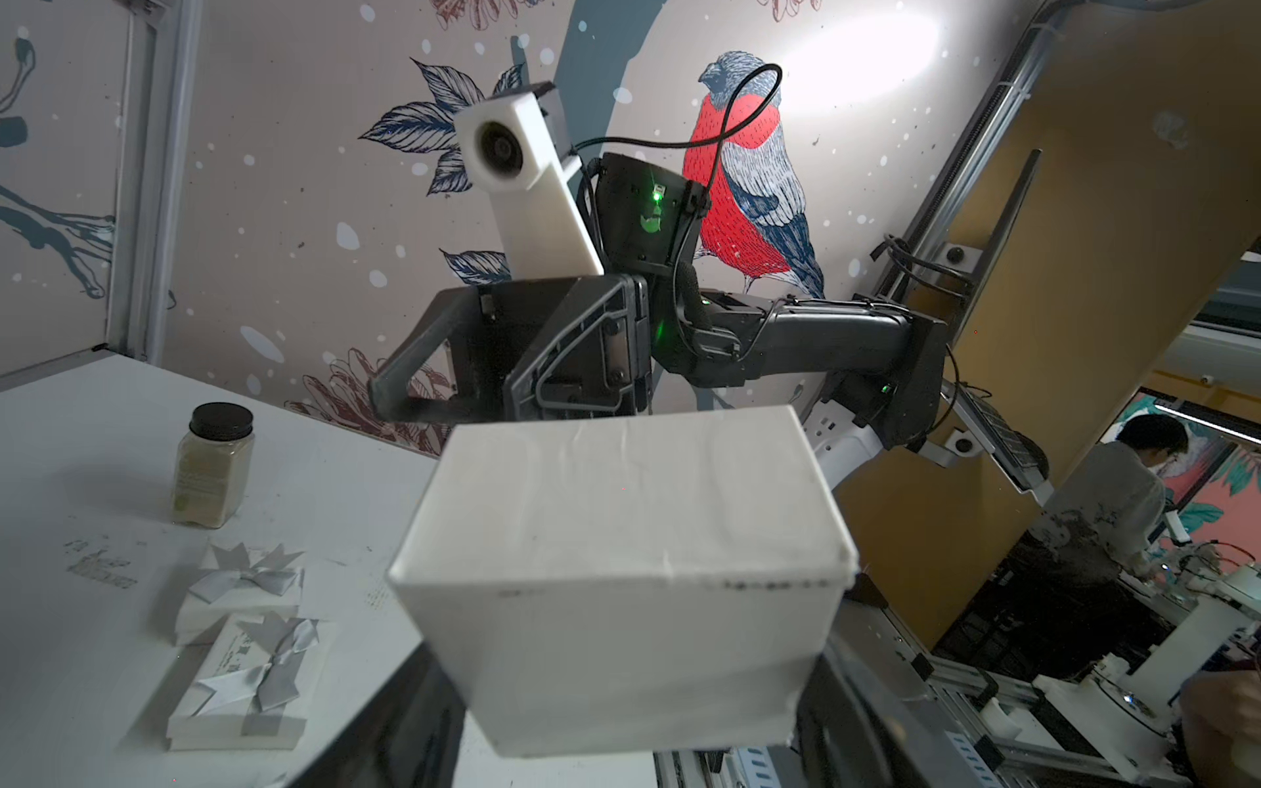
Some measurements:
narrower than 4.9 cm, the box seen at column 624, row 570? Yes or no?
No.
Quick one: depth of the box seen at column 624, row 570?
It's 6.7 cm away.
